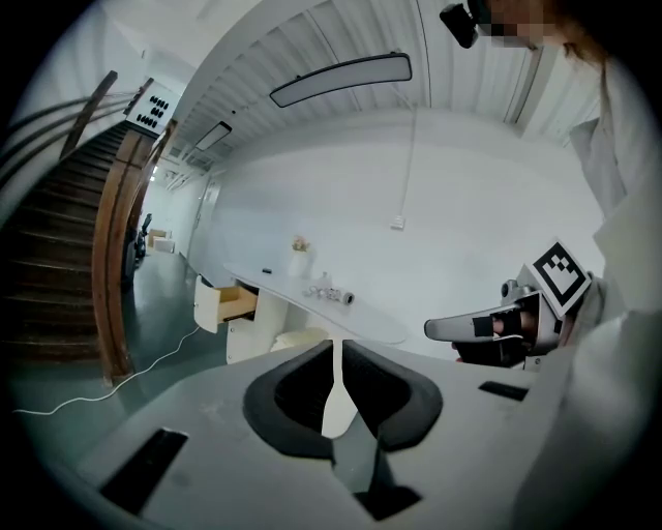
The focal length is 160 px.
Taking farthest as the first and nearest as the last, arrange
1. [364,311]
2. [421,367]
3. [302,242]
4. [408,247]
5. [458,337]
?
1. [302,242]
2. [408,247]
3. [364,311]
4. [458,337]
5. [421,367]

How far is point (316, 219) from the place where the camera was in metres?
1.325

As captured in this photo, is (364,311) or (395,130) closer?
(364,311)

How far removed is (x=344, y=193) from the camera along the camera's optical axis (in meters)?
1.227

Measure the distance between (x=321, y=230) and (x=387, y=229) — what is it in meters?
0.537

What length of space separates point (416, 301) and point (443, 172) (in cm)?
95.1

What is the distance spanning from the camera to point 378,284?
3.442 feet

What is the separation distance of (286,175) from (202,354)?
6.172 ft

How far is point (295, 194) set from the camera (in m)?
1.466

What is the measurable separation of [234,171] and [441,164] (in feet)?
9.597

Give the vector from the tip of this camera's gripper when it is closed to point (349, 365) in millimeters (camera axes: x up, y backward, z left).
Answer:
(-15, 16, -2)

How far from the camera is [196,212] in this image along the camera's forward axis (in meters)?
2.798

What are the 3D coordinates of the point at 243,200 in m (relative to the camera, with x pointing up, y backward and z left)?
(0.876, -1.881, 1.239)

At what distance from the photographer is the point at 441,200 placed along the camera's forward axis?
0.911m

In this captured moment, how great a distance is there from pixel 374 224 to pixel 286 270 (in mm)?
881

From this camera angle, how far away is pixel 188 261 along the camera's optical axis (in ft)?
8.909

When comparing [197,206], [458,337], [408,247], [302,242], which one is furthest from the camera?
[197,206]

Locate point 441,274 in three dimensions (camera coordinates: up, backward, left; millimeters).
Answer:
(-67, -879, -677)

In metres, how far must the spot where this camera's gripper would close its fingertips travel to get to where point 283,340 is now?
0.937

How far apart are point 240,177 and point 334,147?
5.322ft

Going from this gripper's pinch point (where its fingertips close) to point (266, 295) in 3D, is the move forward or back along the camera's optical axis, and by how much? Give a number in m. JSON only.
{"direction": "forward", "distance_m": 0.749}

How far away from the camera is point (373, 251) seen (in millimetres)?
1087

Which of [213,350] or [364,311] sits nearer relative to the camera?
[364,311]

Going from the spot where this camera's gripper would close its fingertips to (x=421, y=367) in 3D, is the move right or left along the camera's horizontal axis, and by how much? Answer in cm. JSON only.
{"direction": "right", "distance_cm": 3.5}

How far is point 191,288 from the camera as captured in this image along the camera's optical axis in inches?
74.42

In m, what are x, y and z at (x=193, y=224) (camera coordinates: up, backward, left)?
(0.901, -2.760, 3.142)
